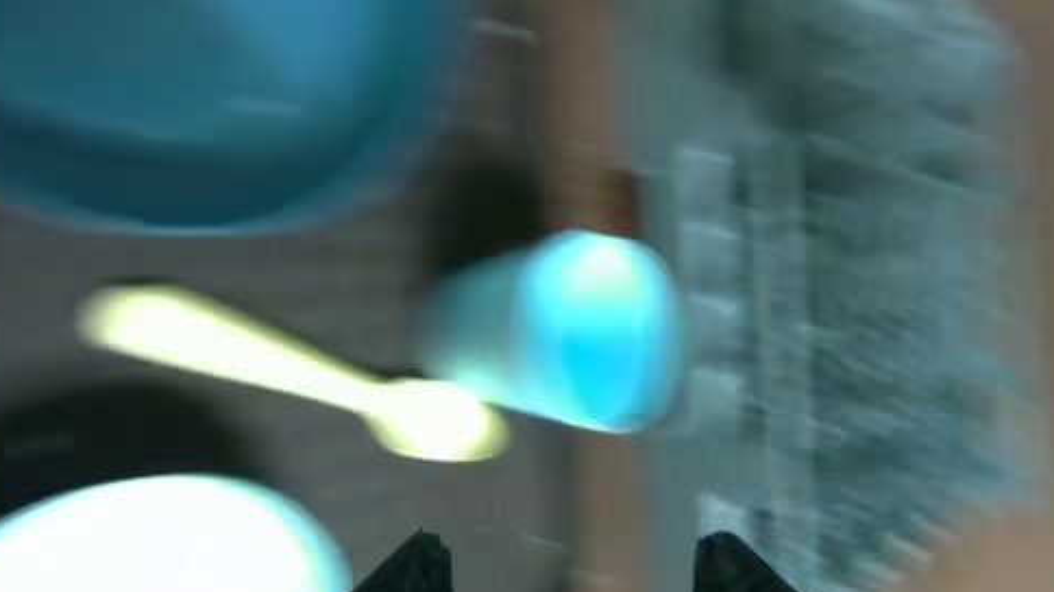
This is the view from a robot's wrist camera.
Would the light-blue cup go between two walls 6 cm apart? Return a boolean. false
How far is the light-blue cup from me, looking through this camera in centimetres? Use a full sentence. The light-blue cup has a depth from the camera of 31.7 cm.
